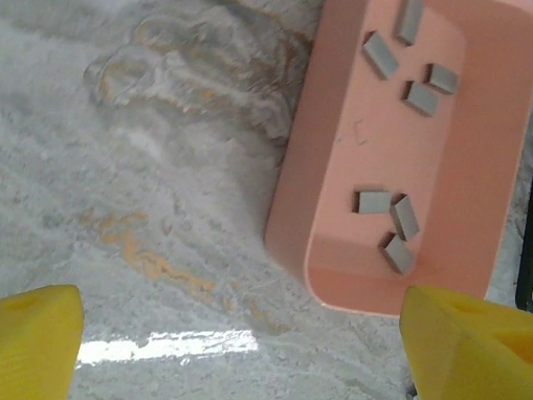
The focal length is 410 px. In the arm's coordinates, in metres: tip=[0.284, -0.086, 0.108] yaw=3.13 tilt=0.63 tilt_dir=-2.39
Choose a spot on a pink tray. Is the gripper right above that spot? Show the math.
Pink tray: pixel (357, 138)
Spot straight below the gripper: (138, 229)
Gap right in the image ~ 0.122 m
Gap up in the image ~ 0.039 m
Image right, in the arm's axes = (cos(yaw), sin(yaw)) = (cos(3.13), sin(3.13)) = (-1.000, 0.012)
Image up, in the arm's axes = (-sin(yaw), cos(yaw)) = (-0.012, -1.000)
Move = gap right * image right + gap up * image up = 0.122 * (-1.000, 0.012) + 0.039 * (-0.012, -1.000) = (-0.122, -0.038) m
Goal = tip + move = (0.284, -0.086) + (-0.122, -0.038) = (0.162, -0.124) m
Length of the move = sqrt((-0.122)**2 + (-0.038)**2) = 0.128 m
Lined up (within 0.02 m)? 0.128 >= 0.02, so no
